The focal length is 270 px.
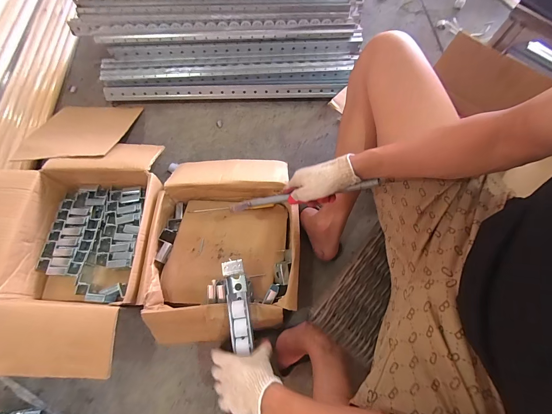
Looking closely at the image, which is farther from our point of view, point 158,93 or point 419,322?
point 158,93

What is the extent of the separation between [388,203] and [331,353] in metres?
0.309

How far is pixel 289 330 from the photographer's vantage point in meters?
0.602

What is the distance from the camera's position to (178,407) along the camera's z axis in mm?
607

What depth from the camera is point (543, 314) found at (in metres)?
0.230

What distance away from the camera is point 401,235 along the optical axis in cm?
46.8

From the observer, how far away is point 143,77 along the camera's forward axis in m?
0.889

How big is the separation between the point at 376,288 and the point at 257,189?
0.351 m

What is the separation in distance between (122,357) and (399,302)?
64.0 centimetres

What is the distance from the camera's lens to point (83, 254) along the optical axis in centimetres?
69.7

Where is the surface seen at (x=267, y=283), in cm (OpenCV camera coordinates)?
(-2.0, 18.3, 64.7)

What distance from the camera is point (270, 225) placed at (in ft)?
2.286

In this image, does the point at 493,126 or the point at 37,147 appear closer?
the point at 493,126

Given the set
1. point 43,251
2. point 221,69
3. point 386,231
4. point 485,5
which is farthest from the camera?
point 485,5

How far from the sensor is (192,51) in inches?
35.22

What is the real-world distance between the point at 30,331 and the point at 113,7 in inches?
36.32

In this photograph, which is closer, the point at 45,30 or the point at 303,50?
the point at 303,50

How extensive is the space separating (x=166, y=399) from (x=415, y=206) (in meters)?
0.666

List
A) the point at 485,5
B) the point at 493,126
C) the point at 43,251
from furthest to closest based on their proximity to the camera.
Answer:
the point at 485,5, the point at 43,251, the point at 493,126

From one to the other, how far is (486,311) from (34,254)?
3.030 feet

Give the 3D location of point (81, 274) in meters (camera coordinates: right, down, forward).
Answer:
(-0.489, 0.172, 0.681)

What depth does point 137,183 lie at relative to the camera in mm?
759

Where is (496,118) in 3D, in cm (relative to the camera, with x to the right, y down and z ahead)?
(28.7, -11.5, 35.1)
